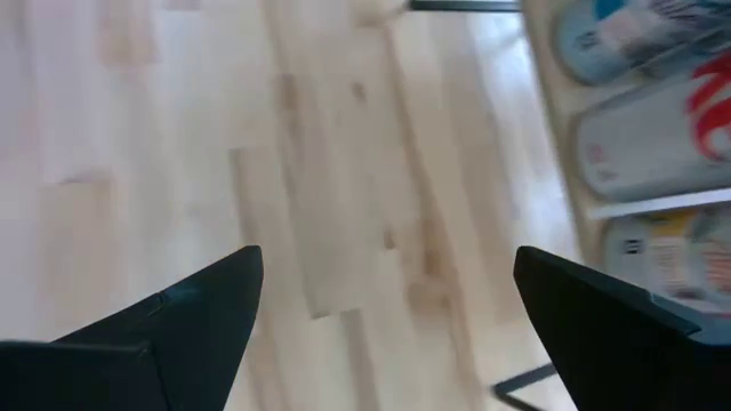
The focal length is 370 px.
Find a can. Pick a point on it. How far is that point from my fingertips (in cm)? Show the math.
Where the fingertips would meet: pixel (399, 265), depth ≈ 10.9 cm
Can: pixel (653, 135), depth ≈ 18.3 cm
Forward = object depth − fingertip depth = 18.3 − 10.9 = 7.4 cm
Right of the fingertips ≈ 13.4 cm
Down from the fingertips ≈ -5.2 cm
Straight-line distance = √(forward² + right² + down²) = √(7.4² + 13.4² + (-5.2)²) = 16.2 cm
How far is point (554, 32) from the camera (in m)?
0.245
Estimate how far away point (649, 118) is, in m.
0.185
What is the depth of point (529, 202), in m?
0.399
